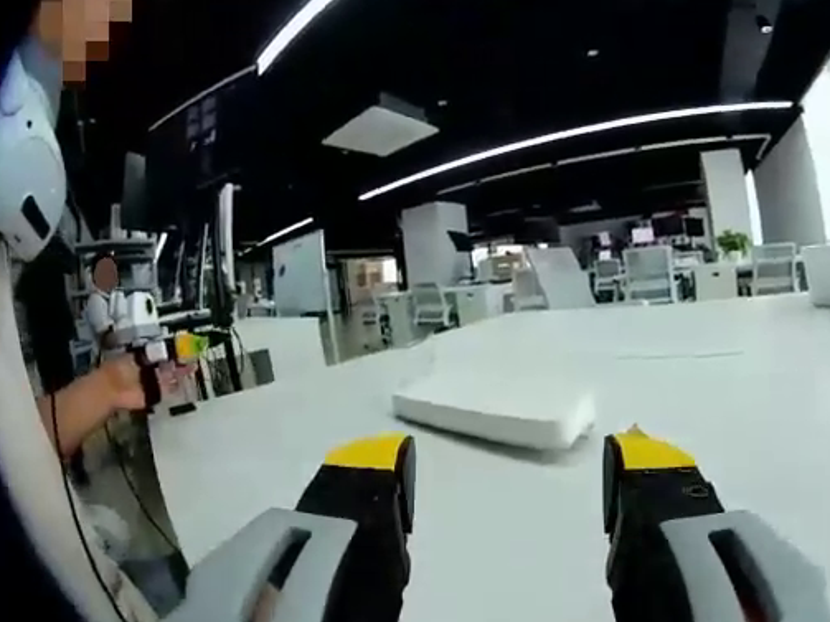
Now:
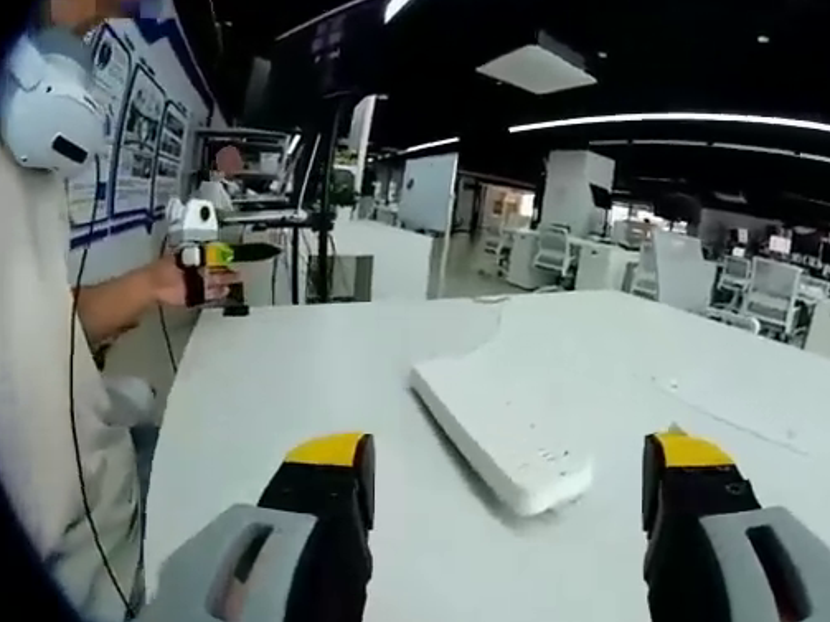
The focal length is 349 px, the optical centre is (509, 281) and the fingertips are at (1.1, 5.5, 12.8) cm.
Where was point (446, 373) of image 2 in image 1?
[426, 388]
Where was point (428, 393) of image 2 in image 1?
[421, 408]
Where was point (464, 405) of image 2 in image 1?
[462, 397]
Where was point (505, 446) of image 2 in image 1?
[518, 405]
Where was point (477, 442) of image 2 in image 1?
[495, 414]
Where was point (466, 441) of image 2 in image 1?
[481, 421]
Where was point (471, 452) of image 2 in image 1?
[488, 428]
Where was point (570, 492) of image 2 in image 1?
[586, 416]
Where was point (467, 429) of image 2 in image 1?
[480, 410]
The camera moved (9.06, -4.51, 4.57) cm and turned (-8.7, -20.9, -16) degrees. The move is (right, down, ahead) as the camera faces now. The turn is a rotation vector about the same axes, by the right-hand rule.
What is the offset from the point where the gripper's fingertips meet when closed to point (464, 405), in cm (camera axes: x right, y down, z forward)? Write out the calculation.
In image 1: (462, 397)
Lens distortion: small
With the camera's turn undone = (462, 397) rotated by (8.7, 20.9, 16) degrees = (567, 342)
Shift in x = 567 - 464 = 103 px
Pixels from centre = 567 - 509 = 58 px
Depth = (focal length * move right - pixels from centre * move ahead) / shift = (349 * 9.06 - 58 * 4.57) / 103 = (3161.94 - 265.06) / 103 = 2896.88 / 103 = 28.1 cm
Right of the camera ≈ -3.8 cm
Down from the camera ≈ 10.6 cm
From the fingertips = (right, down, depth) - fingertips = (-3.8, 10.6, 28.1) - (1.1, 5.5, 12.8) = (-4.9, 5.1, 15.3) cm
Between the fingers? no
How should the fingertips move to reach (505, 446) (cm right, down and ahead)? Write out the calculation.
In image 1: (518, 405)
Lens distortion: small
With the camera's turn undone = (518, 405) rotated by (8.7, 20.9, 16) degrees = (618, 369)
Shift in x = 618 - 505 = 113 px
Pixels from centre = 618 - 509 = 109 px
Depth = (focal length * move right - pixels from centre * move ahead) / shift = (349 * 9.06 - 109 * 4.57) / 113 = (3161.94 - 498.13) / 113 = 2663.81 / 113 = 23.6 cm
Right of the camera ≈ -0.3 cm
Down from the camera ≈ 12.2 cm
From the fingertips = (right, down, depth) - fingertips = (-0.3, 12.2, 23.6) - (1.1, 5.5, 12.8) = (-1.4, 6.7, 10.8) cm
Between the fingers? no
